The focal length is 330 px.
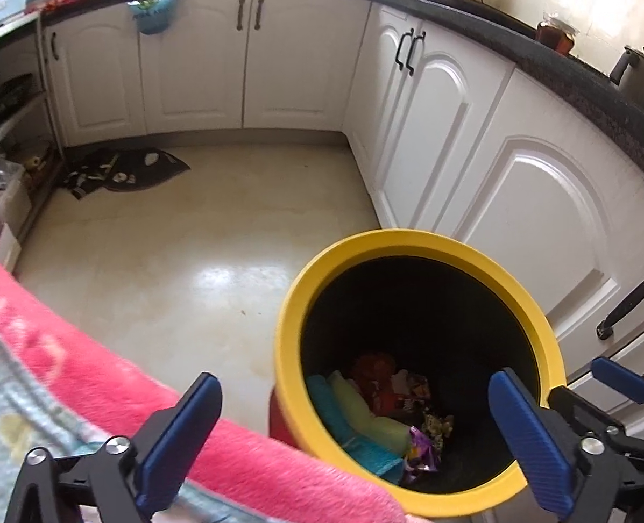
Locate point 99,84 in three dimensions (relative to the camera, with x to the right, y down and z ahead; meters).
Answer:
(-0.884, -0.708, 0.947)

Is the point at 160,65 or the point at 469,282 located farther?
the point at 160,65

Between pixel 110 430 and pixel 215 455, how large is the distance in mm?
61

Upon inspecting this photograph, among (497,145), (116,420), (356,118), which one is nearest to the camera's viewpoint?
(116,420)

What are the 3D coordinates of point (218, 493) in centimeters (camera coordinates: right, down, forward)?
(-5.2, 10.7, 12.3)

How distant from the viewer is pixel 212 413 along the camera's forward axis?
100 millimetres

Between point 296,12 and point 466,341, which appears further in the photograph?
point 296,12

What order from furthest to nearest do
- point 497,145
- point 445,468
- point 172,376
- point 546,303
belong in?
1. point 172,376
2. point 497,145
3. point 546,303
4. point 445,468

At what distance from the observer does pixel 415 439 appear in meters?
0.318

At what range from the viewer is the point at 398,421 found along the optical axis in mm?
376

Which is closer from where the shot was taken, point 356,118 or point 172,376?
point 172,376

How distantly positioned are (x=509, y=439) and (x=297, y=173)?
4.145 ft

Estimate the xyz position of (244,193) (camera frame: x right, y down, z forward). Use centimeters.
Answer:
(-27.9, -24.5, 115.6)

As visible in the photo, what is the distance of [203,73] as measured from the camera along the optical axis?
1049 millimetres

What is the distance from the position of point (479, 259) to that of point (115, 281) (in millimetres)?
927

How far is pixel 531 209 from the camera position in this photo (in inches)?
15.14

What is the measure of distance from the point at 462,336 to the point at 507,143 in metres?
0.298

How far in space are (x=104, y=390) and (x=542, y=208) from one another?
49.0 cm

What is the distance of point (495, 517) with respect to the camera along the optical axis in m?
0.403

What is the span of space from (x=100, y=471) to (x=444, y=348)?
0.415 m

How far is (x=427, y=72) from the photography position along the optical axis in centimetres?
64.7

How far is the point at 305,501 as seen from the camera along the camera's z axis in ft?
0.429

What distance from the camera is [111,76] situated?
3.080 ft
